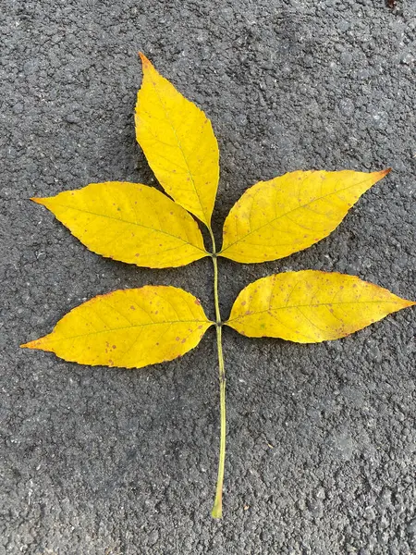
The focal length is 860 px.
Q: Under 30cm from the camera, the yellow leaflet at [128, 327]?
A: no
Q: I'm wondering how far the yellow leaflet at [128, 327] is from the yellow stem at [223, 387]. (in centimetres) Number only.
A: 6.2
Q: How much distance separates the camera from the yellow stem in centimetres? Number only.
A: 47.2
